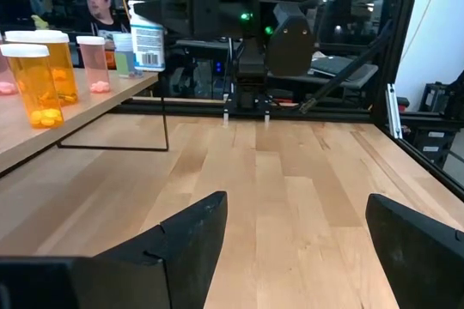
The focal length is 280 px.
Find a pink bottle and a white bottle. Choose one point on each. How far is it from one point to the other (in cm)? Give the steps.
Pink bottle: at (92, 43), depth ≈ 33.6 cm
White bottle: at (147, 30), depth ≈ 35.4 cm
Offset in the image plane ≈ 6.4 cm
Depth offset = 35.4 - 33.6 = 1.8 cm
Distance = sqrt(offset in the image plane^2 + depth offset^2) = sqrt(6.4^2 + 1.8^2) = 6.6 cm
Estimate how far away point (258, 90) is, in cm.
72.8
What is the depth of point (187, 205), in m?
0.373
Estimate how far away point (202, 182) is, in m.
0.427
